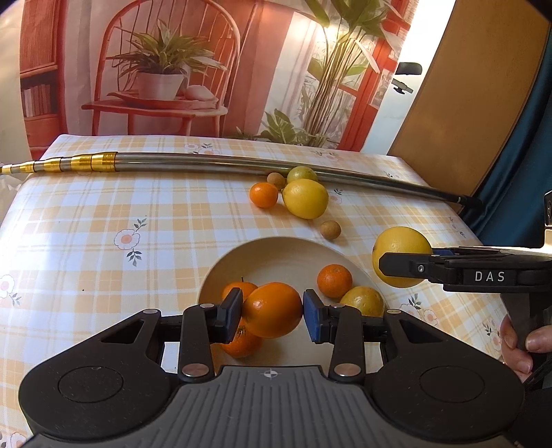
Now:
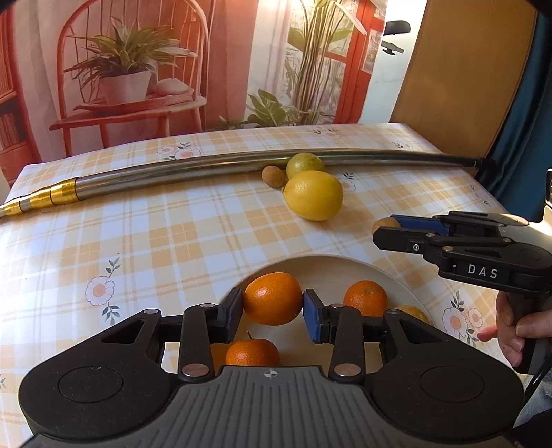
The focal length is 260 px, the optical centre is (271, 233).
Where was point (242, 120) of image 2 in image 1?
[256, 134]
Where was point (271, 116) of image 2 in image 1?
[282, 135]
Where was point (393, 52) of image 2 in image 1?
[403, 91]
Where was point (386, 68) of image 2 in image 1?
[395, 105]
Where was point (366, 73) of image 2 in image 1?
[373, 108]
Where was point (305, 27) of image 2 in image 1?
[325, 59]
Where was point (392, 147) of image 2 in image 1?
[382, 175]
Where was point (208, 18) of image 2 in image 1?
[242, 37]
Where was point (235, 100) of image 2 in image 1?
[253, 115]
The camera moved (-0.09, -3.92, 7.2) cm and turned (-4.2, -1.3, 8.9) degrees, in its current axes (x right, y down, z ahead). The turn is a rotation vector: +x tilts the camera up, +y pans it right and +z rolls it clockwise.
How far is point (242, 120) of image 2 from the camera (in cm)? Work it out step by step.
In image 1: (256, 134)
Lens distortion: too large to triangulate
Depth ≈ 70.3 cm
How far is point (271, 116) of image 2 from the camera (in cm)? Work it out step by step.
In image 1: (282, 135)
Lens distortion: too large to triangulate
Depth ≈ 71.1 cm
